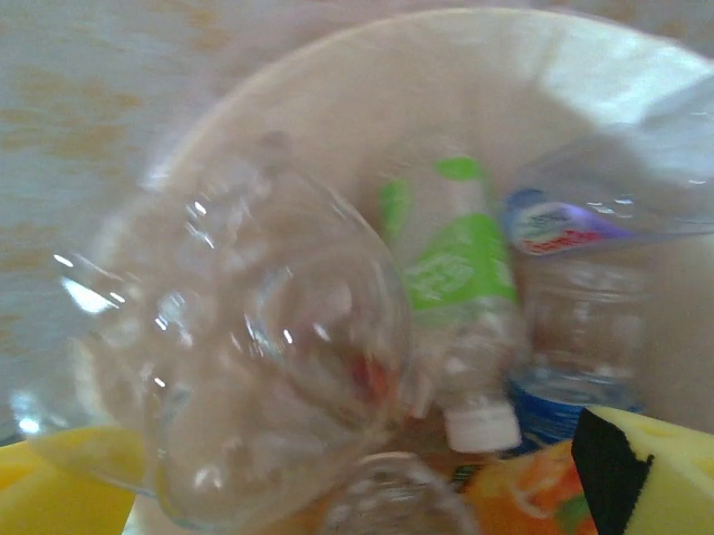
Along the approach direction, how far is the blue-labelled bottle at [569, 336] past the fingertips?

12.8 centimetres

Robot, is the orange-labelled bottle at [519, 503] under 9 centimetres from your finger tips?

No

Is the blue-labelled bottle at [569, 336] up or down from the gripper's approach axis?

Down

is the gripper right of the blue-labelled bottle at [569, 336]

No

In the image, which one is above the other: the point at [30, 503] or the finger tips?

The finger tips

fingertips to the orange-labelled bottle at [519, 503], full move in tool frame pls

6.9 centimetres right, 9.7 centimetres down, 5.4 centimetres forward

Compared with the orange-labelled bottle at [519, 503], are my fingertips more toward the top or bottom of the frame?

Top

